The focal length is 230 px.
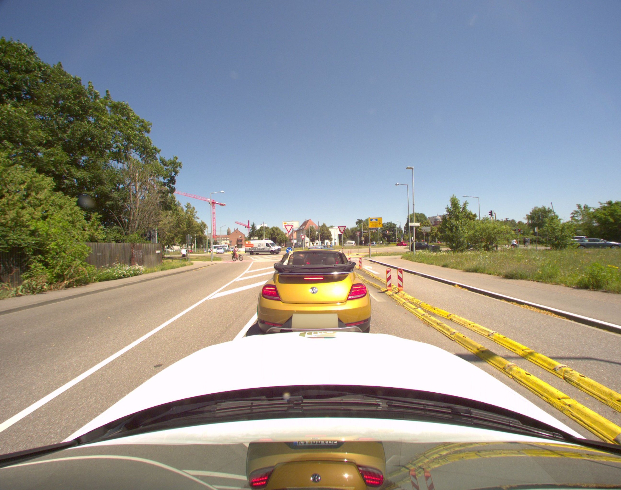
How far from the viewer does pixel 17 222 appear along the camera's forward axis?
425 inches

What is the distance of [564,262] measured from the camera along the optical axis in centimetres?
1070

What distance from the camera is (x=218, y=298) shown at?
706 cm

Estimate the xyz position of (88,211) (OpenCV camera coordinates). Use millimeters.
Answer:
(-14948, -2103, 15346)

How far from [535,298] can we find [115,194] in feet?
75.2

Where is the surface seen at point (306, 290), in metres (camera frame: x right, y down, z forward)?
(-0.13, 0.68, 3.38)

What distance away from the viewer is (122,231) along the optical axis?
1672 centimetres

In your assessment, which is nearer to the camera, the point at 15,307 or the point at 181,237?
the point at 15,307

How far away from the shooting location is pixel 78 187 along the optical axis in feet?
51.6

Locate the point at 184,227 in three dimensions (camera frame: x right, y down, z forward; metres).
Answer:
(-19.52, -2.35, 34.84)

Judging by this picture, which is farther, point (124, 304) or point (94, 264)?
point (94, 264)

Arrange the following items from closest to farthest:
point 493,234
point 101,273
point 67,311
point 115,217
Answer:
point 67,311, point 101,273, point 115,217, point 493,234

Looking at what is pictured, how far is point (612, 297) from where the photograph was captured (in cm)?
542

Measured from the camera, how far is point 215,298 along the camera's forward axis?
6.97 m

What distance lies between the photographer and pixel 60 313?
242 inches

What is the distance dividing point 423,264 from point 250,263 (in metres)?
15.3

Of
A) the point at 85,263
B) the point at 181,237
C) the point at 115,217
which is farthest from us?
the point at 181,237

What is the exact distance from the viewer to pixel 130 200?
1680 cm

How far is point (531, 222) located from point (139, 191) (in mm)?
100327

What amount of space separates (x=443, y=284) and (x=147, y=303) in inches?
392

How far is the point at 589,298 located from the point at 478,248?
19.7 meters

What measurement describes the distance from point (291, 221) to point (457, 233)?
55.7 feet

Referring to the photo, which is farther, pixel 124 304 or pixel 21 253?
pixel 21 253
